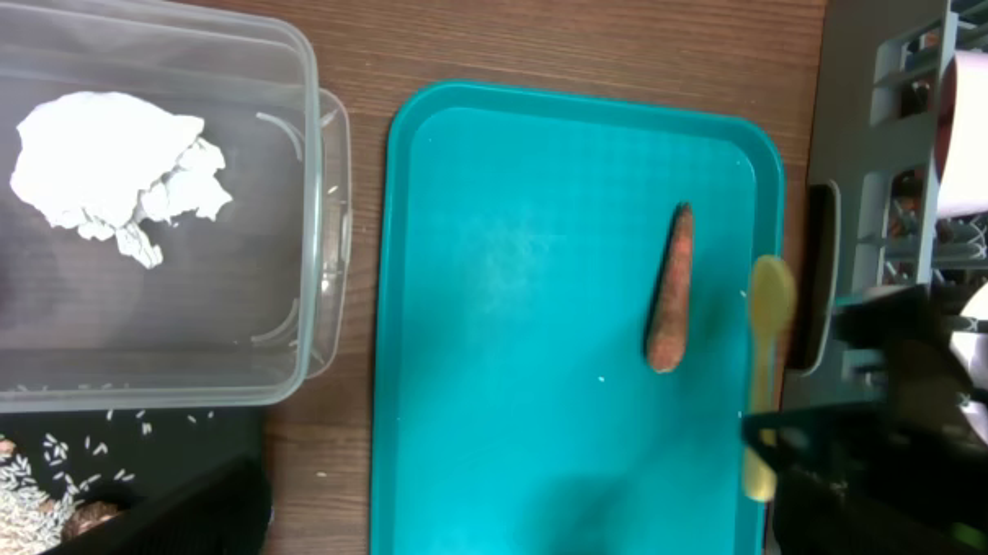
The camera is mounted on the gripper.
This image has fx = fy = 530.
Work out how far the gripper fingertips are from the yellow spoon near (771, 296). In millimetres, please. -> 373 millimeters.
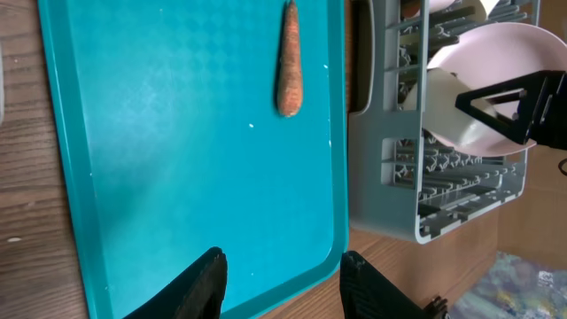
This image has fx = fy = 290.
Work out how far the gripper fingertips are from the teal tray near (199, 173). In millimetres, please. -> 199 millimeters.
